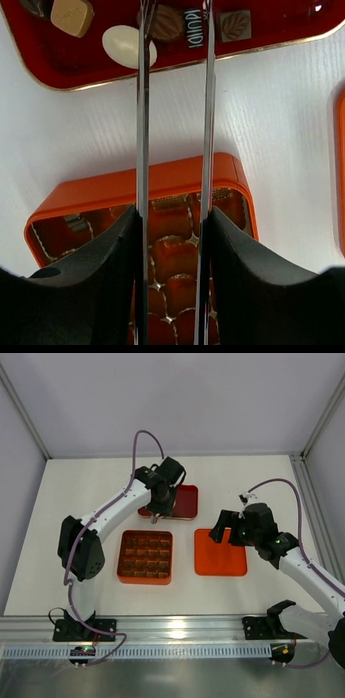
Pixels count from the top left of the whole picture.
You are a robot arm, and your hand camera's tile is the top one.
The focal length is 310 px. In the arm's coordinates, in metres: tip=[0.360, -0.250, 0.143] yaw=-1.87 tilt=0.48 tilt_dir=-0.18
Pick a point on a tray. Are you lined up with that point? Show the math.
Tray: at (282, 29)
Going straight down, the gripper lands at: (183, 138)
Offset right in the picture ~ 0.071 m
Offset up in the picture ~ 0.086 m
Picture right, in the arm's axes = (cos(yaw), sin(yaw)) = (cos(-1.87), sin(-1.87)) = (-0.295, -0.956)
Picture up, in the arm's axes = (-sin(yaw), cos(yaw)) = (0.956, -0.295)
Move = offset right * picture right + offset up * picture up = 0.071 * (-0.295, -0.956) + 0.086 * (0.956, -0.295) = (0.061, -0.093) m
Target = tip + move = (0.360, -0.250) + (0.061, -0.093) = (0.421, -0.343) m
Length of the move = sqrt(0.061**2 + (-0.093)**2) = 0.111 m
Lined up (within 0.02 m)? 0.111 >= 0.02, so no
